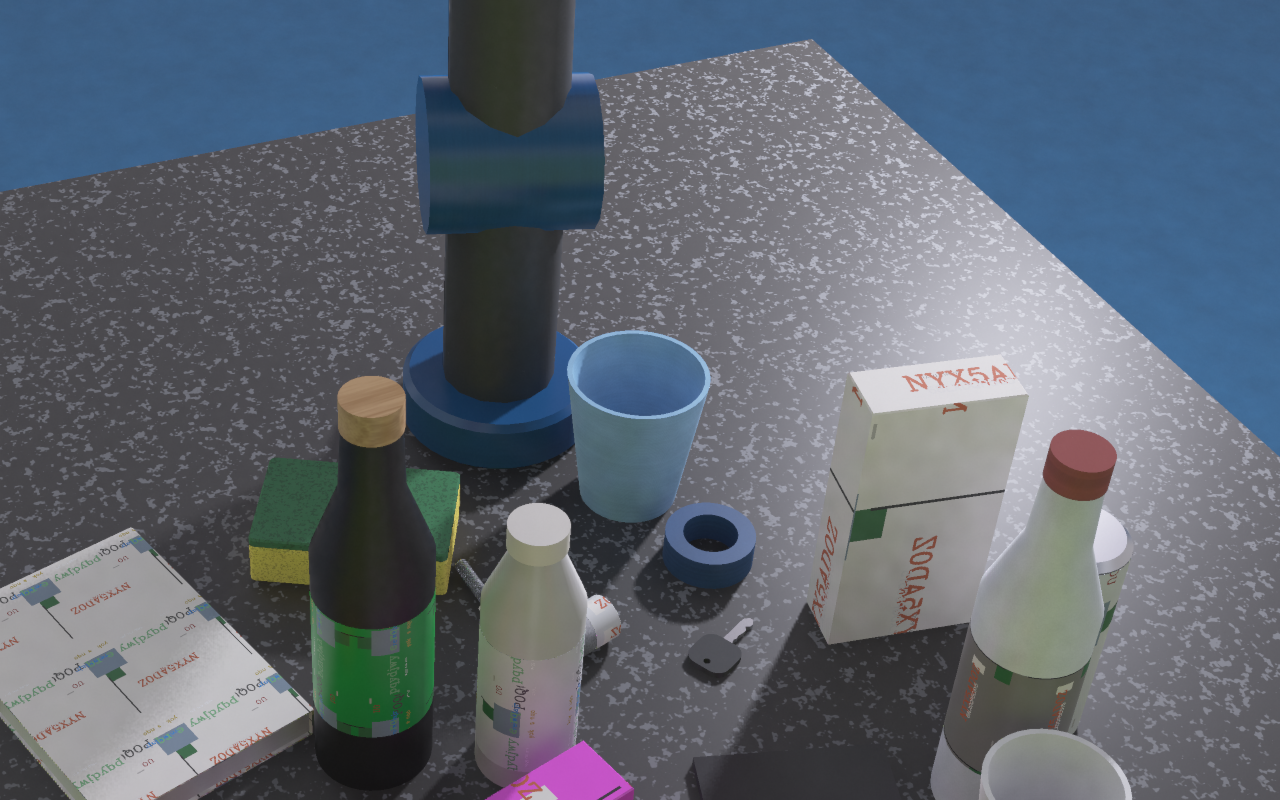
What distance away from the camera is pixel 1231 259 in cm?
300.4

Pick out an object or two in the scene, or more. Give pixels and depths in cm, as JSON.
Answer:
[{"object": "box", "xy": [913, 496], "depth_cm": 105.8}, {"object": "bottle", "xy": [529, 648], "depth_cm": 95.2}]

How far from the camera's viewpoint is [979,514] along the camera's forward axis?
1082mm

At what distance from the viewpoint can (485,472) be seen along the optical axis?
1207 millimetres

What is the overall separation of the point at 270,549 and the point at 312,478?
0.056 m

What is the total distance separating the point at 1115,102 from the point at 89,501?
8.277 ft

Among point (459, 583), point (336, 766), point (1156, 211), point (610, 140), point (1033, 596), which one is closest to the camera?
point (1033, 596)

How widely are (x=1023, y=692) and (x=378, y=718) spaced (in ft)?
1.023

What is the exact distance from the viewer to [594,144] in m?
1.099

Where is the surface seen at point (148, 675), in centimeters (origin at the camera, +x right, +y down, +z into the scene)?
(-25.4, 14.2, 103.4)

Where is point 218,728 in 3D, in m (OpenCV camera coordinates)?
(-0.213, 0.166, 1.010)

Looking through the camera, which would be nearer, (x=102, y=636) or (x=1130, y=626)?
(x=102, y=636)

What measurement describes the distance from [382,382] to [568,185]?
246mm

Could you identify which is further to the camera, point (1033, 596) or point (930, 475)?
point (930, 475)

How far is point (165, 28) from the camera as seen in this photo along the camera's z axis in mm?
3297

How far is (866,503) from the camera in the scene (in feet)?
3.449

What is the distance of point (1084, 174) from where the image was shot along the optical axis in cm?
316.3

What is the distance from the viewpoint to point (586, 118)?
1100 mm
